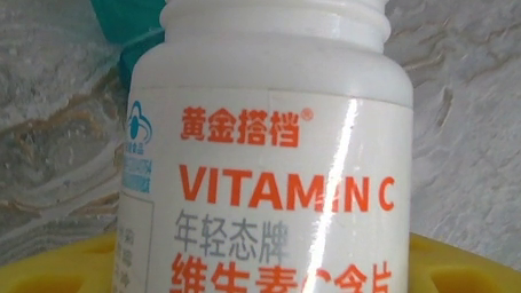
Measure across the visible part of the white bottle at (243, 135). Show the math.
Actual size ≈ 4.2 cm
Edges: (126, 131), (411, 141)
Apparent size = √((411 − 126)² + (141 − 131)²) = 285 px
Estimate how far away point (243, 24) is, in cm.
6.1
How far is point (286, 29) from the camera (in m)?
0.060
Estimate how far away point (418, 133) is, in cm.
21.8
